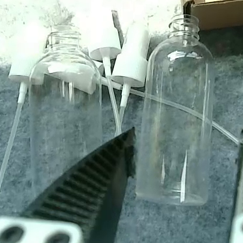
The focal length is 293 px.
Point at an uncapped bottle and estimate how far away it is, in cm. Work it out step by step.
Position in the image: (174, 89)
Edge pixels: (143, 106), (212, 110)
Apparent size = √((212 - 143)² + (110 - 106)²) = 69 px
True size ≈ 4.7 cm
Depth = focal length × true size / apparent size = 293 × 4.7 / 69 = 20.0 cm
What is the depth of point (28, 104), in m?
0.219
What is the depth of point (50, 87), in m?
0.219
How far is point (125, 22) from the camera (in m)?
0.221
